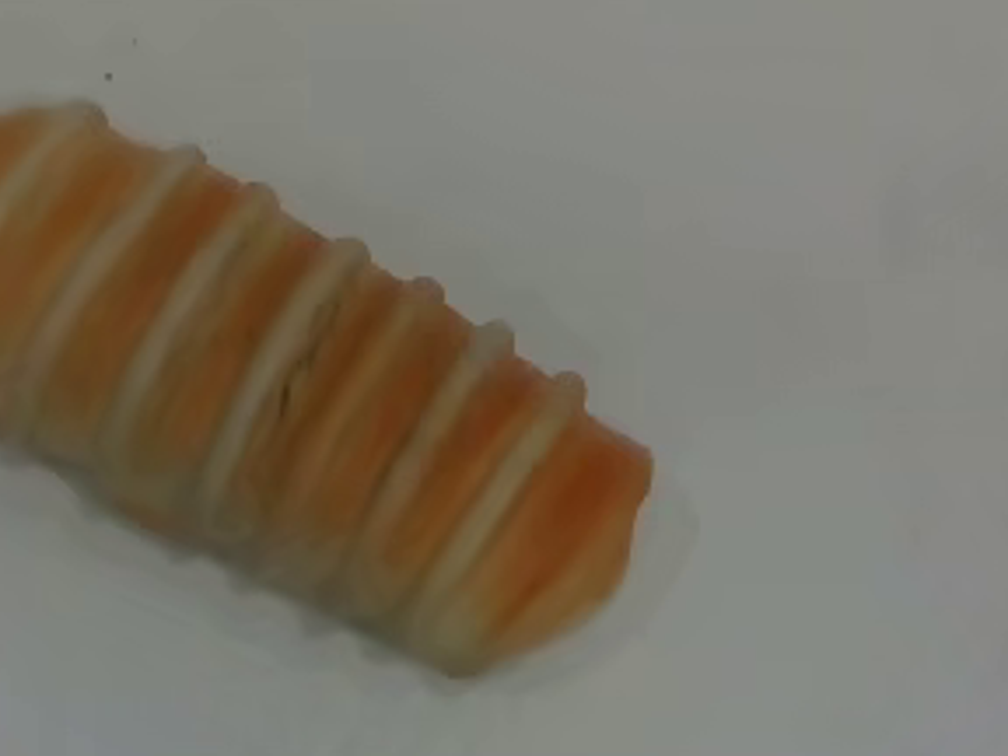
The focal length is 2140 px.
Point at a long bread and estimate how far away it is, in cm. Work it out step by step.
Position in the image: (264, 383)
Edges: (174, 539), (342, 240)
Apparent span = √((342 − 174)² + (539 − 240)²) = 343 px
Actual span ≈ 5.8 cm
Distance = focal length × actual span ÷ apparent span = 2140 × 5.8 ÷ 343 = 36.2 cm
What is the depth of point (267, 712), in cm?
36.6
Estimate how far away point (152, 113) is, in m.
0.40
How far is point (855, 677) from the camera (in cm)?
38.3
